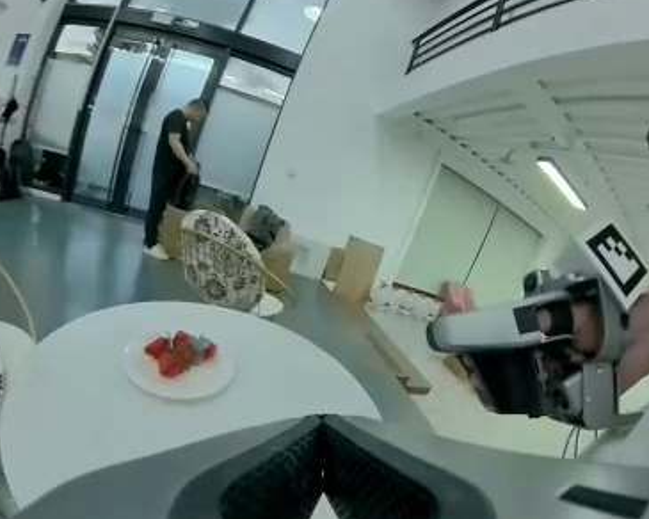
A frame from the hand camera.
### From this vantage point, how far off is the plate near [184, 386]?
288 mm from the camera.

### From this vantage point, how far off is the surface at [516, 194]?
4402 mm from the camera.

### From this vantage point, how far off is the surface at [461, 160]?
3938 mm from the camera.

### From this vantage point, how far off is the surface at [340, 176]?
3528 mm from the camera.

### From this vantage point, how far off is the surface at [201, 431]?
242 mm from the camera.

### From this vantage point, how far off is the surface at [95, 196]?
3010 mm from the camera.

